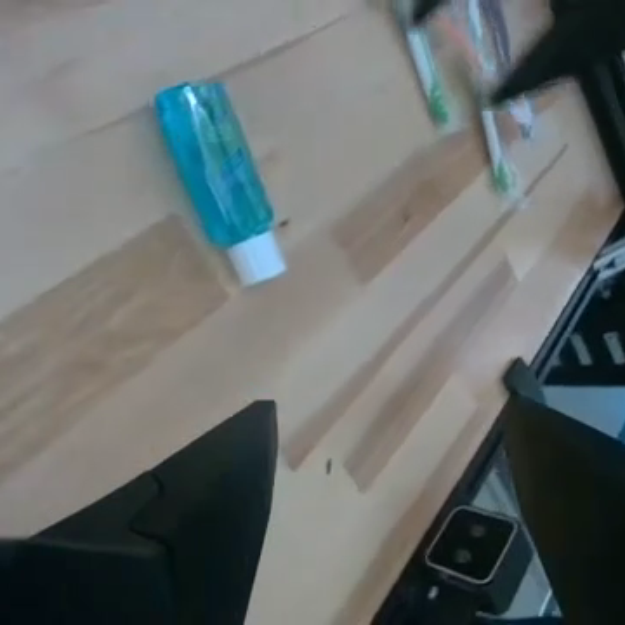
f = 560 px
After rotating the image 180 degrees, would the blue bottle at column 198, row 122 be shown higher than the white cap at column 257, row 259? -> no
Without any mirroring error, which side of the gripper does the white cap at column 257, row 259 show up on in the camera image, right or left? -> left
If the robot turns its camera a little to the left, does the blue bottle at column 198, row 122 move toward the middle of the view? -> yes
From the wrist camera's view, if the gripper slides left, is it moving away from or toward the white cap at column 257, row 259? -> toward
